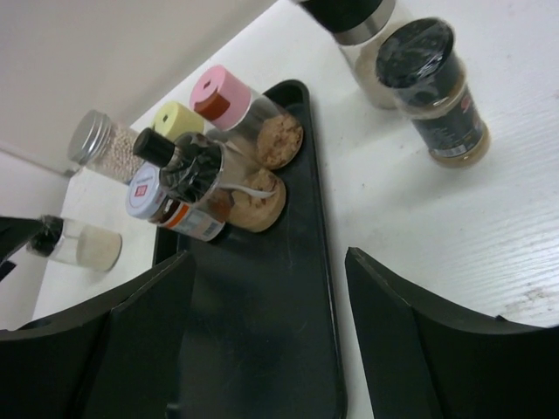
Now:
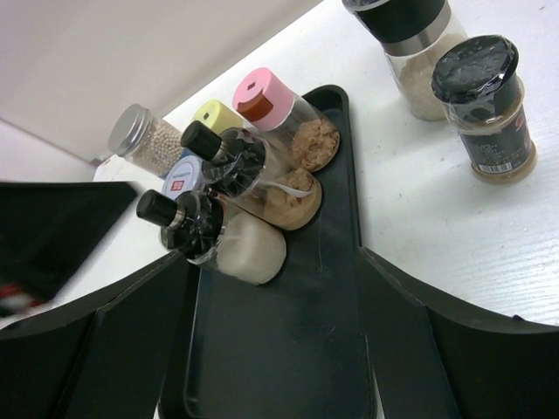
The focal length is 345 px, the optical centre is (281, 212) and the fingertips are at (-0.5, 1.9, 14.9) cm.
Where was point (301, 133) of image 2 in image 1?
[266, 130]
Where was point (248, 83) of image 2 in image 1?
[204, 82]
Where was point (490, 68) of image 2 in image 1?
[428, 50]
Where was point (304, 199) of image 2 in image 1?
[268, 199]
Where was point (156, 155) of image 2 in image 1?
[118, 162]
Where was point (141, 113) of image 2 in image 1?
[98, 120]
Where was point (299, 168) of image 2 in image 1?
[261, 168]
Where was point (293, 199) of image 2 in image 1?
[258, 200]
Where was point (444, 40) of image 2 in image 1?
[391, 27]
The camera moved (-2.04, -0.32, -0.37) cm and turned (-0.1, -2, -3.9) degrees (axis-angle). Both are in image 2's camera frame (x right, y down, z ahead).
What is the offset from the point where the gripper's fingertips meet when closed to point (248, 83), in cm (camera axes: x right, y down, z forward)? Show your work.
Same point in image 1: (204, 82)
Lens distortion: small
With the camera's turn undone = (204, 82) rotated by (0.1, 2, 3.9) degrees = (225, 78)
Disparity in x = 225 - 248 = -23 px
Pixels from centre = 225 - 281 = -56 px
Depth = (focal length · move right - pixels from centre · move ahead) / disparity = (345 · (-2.04) - (-56) · (-0.37)) / (-23) = (-703.8 - 20.72) / (-23) = -724.52 / (-23) = 31.5 cm
Right of the camera = (x - centre x) · depth / focal length = (248 - 281) · 31.5 / 345 = -3.0 cm
Down from the camera = (y - centre y) · depth / focal length = (83 - 212) · 31.5 / 345 = -11.8 cm
Offset = (right, down, depth) - fingertips = (-3.0, -11.8, 31.5) - (-0.5, 1.9, 14.9) = (-2.5, -13.7, 16.6) cm
Between the fingers? no
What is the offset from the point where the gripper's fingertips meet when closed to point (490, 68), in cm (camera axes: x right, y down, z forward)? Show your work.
Same point in image 1: (428, 50)
Lens distortion: small
With the camera's turn undone = (428, 50) rotated by (0.1, 2, 3.9) degrees = (454, 58)
Disparity in x = 454 - 490 = -36 px
Pixels from centre = 454 - 281 = 173 px
Depth = (focal length · move right - pixels from centre · move ahead) / disparity = (345 · (-2.04) - 173 · (-0.37)) / (-36) = (-703.8 - (-64.01)) / (-36) = -639.79 / (-36) = 17.8 cm
Right of the camera ≈ 11.0 cm
Down from the camera ≈ -7.6 cm
Offset = (right, down, depth) - fingertips = (11.0, -7.6, 17.8) - (-0.5, 1.9, 14.9) = (11.5, -9.5, 2.9) cm
Between the fingers? no
